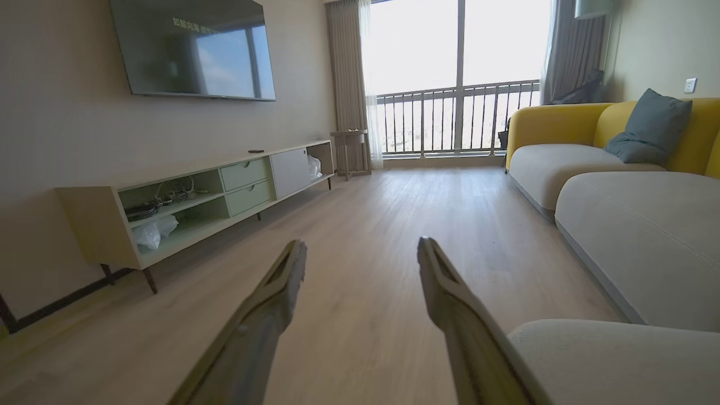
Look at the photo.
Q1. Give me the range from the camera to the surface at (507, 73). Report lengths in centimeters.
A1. The surface at (507, 73) sits about 305.9 centimeters away.

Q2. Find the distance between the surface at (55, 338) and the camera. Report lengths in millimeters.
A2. That's 1009 millimeters.

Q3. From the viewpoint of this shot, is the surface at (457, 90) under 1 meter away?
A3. No.

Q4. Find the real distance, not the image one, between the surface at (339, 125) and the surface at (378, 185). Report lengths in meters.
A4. I'd say 1.167 meters.

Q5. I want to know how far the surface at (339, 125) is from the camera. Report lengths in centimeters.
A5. It's roughly 351.4 centimeters from the lens.

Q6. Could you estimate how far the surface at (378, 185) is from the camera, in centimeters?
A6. 279.1 centimeters, roughly.

